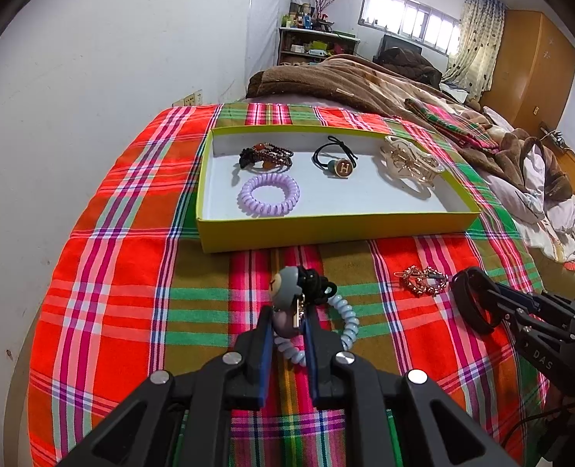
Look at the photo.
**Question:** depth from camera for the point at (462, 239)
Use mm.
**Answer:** 211 mm.

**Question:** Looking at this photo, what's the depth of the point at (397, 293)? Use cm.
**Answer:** 16.4 cm.

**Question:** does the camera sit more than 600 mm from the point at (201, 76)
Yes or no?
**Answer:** Yes.

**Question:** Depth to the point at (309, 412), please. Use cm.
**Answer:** 10.6 cm.

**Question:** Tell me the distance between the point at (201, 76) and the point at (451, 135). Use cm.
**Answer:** 119.7 cm.

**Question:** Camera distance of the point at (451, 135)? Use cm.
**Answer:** 56.1 cm.

